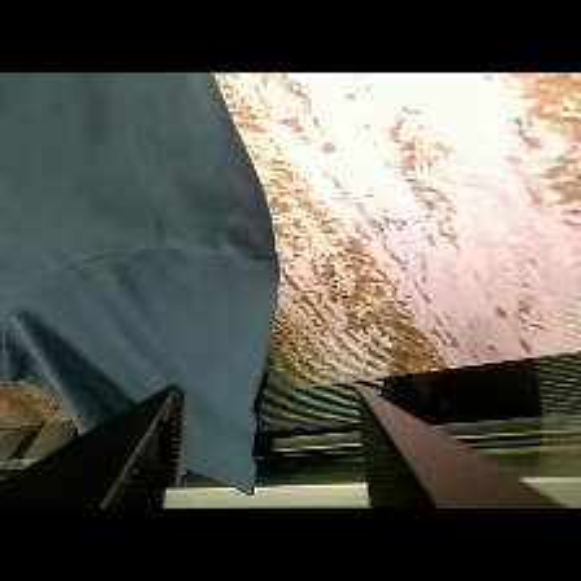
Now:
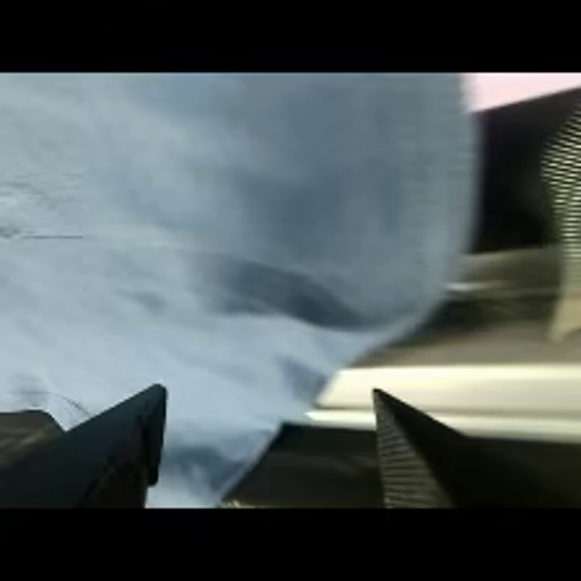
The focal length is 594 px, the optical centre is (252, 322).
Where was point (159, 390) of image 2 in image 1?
on the gripper
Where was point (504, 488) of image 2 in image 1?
on the gripper
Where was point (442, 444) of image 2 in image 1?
on the gripper
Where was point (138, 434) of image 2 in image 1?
on the gripper
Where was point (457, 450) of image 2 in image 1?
on the gripper
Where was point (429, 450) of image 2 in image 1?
on the gripper
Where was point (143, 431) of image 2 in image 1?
on the gripper
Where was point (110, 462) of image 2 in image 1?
on the gripper
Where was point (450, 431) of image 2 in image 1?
on the gripper
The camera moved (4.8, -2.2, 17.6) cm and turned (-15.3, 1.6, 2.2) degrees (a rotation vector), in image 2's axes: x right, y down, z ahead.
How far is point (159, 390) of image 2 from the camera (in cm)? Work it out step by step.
In image 1: it moves with the camera, so can't triangulate
Depth ≈ 16.0 cm
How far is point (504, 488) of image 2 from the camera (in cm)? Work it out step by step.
In image 1: it moves with the camera, so can't triangulate
Depth ≈ 10.5 cm
